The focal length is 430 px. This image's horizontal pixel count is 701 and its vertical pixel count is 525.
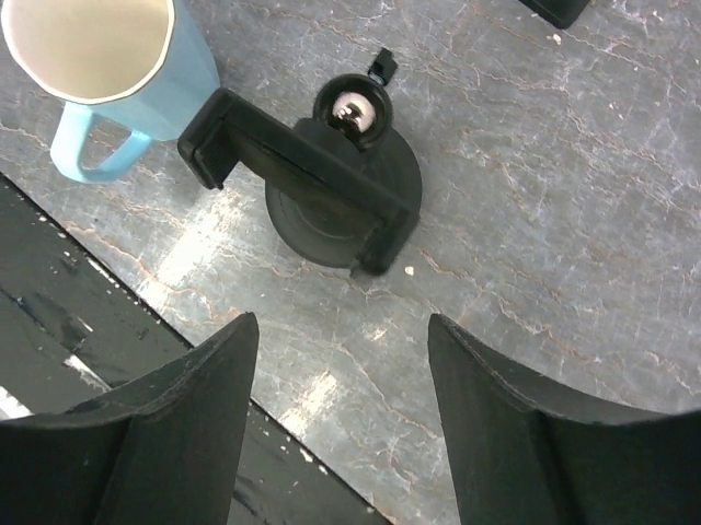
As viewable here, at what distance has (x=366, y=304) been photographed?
318 millimetres

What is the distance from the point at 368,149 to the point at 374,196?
0.090 ft

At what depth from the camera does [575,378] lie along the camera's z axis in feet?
1.050

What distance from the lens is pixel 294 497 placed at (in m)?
0.319

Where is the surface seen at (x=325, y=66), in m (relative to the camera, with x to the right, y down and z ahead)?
(-0.017, -0.145, 0.314)

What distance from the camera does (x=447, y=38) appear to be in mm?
314

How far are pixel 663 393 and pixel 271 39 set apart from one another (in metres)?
0.396

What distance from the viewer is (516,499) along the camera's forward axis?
74mm

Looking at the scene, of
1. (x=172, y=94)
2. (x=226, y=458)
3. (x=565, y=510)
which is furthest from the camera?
(x=172, y=94)

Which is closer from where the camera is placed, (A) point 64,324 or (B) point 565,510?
(B) point 565,510

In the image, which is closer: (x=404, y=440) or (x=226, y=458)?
(x=226, y=458)

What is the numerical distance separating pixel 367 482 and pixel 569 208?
255mm

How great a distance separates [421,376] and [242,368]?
0.714 ft

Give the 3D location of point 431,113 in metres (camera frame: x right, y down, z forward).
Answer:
(0.061, -0.111, 0.315)

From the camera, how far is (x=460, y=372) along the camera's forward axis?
0.107 meters

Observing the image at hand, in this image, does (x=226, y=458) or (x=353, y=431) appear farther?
(x=353, y=431)

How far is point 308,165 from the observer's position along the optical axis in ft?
0.408

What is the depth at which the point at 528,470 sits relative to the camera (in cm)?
6.9

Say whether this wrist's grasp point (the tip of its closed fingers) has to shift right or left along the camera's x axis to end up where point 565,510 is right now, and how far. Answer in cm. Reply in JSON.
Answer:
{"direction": "right", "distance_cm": 3.4}

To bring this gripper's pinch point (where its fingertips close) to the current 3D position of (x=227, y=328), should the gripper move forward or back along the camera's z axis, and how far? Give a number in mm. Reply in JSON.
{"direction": "back", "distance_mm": 21}

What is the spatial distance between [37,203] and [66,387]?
139 millimetres

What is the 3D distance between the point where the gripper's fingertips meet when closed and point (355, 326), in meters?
0.172

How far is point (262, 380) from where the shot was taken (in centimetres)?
31.9

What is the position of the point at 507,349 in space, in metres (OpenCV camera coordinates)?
(0.119, 0.064, 0.319)

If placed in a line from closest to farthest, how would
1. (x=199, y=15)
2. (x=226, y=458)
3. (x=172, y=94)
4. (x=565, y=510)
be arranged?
(x=565, y=510) → (x=226, y=458) → (x=172, y=94) → (x=199, y=15)

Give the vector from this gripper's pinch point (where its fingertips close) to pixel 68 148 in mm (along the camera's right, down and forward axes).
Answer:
(-140, -79, 67)

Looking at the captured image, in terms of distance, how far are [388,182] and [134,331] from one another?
217 mm
